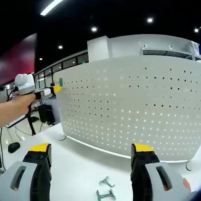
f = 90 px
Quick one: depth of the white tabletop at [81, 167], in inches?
10.2 inches.
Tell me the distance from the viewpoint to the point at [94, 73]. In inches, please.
11.7 inches.
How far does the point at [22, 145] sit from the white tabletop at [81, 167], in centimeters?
39.0 centimeters.
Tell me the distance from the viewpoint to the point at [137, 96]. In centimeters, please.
24.5 centimeters.
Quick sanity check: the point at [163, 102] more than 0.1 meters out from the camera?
Yes.
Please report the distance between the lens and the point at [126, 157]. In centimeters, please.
30.2 centimeters.
